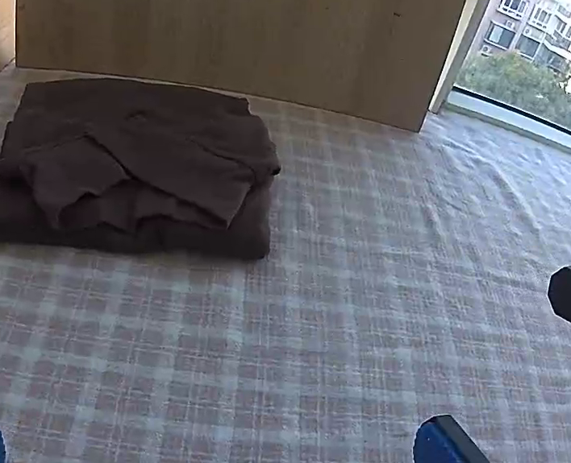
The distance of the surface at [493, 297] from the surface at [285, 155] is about 28cm.
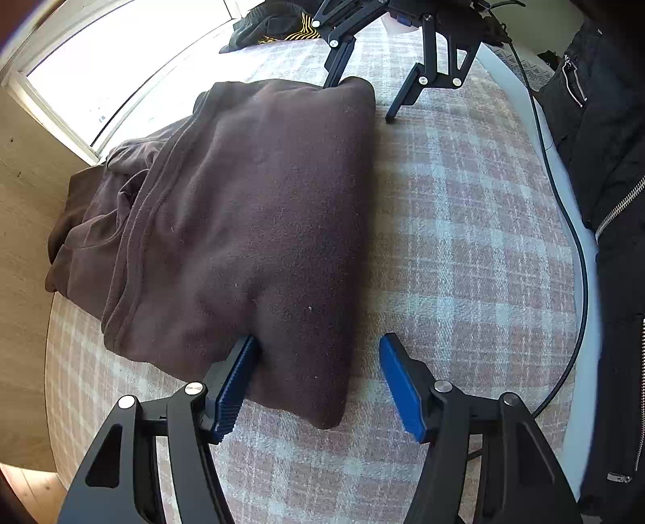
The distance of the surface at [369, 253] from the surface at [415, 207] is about 5cm.
